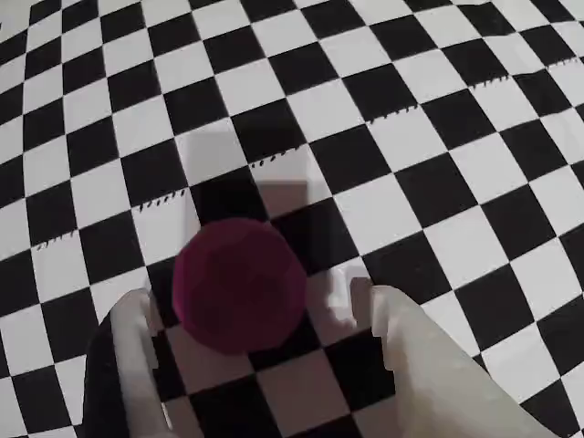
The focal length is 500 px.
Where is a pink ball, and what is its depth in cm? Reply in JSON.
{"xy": [240, 278], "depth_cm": 11.0}
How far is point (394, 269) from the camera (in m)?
0.141
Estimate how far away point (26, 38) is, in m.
0.181
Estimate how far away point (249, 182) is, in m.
0.152
